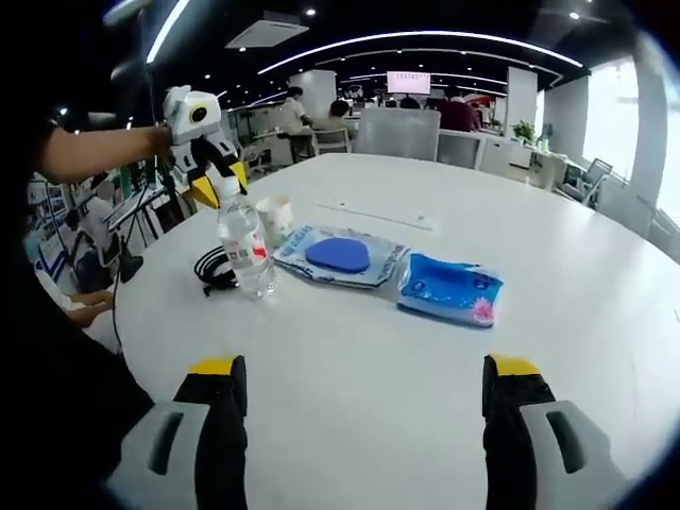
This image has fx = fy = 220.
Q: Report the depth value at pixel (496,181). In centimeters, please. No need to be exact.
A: Roughly 77 centimeters
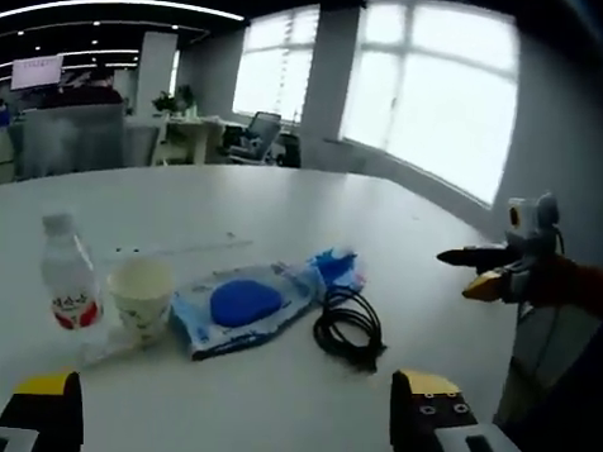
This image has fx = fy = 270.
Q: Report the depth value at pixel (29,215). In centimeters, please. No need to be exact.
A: Roughly 40 centimeters
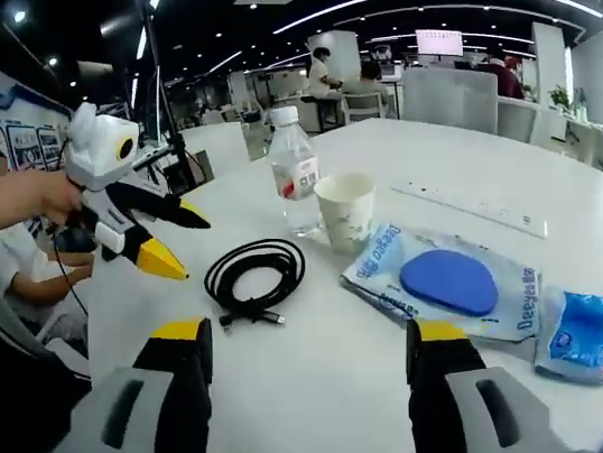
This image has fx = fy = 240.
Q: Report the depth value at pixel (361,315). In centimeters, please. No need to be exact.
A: Roughly 23 centimeters
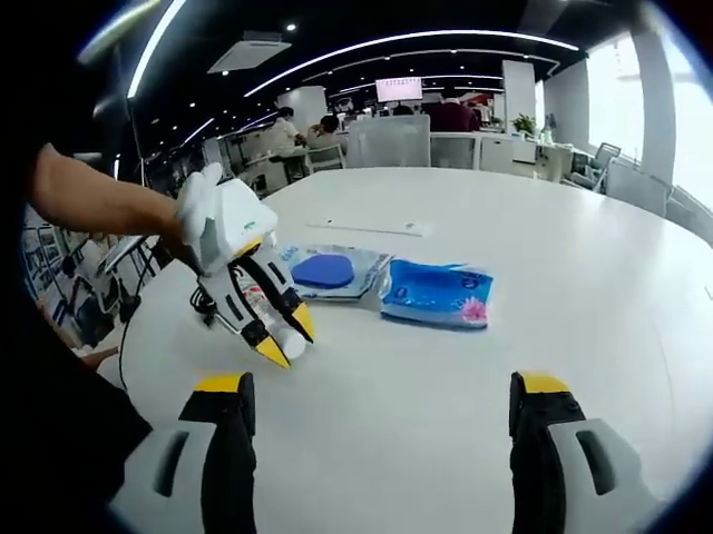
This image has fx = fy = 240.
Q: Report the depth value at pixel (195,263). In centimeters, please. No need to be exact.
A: Roughly 15 centimeters
